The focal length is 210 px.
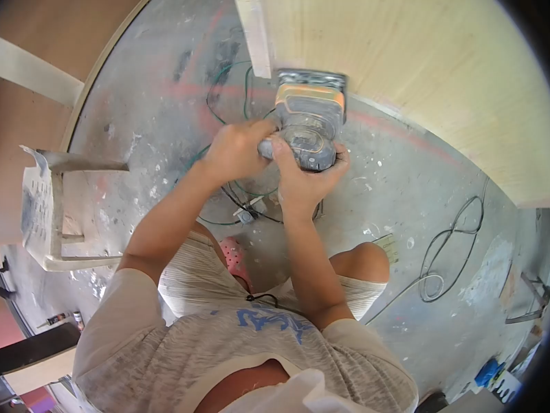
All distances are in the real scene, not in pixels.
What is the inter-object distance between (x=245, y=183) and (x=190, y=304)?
1.461 ft

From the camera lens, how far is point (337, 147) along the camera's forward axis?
0.27 m

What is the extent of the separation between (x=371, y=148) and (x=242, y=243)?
1.927 ft

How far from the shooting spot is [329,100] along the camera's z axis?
9.80 inches

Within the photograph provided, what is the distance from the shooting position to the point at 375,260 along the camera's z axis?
1.258ft

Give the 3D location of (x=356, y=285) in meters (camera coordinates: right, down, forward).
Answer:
(0.163, 0.152, 0.371)

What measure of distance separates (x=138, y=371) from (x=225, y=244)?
565mm

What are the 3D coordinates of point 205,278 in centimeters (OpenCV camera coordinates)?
(-14.5, 15.2, 41.1)

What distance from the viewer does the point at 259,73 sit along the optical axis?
270 millimetres

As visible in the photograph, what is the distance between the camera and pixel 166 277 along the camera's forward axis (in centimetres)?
37.2

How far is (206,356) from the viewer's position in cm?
17.0

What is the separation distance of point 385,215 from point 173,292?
0.71m

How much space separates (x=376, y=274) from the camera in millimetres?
365

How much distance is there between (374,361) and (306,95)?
341 millimetres

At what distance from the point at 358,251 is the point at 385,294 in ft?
1.46

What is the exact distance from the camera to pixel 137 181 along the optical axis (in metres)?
0.74

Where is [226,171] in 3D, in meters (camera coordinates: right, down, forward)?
(-0.065, -0.047, 0.277)

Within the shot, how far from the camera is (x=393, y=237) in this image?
0.70m
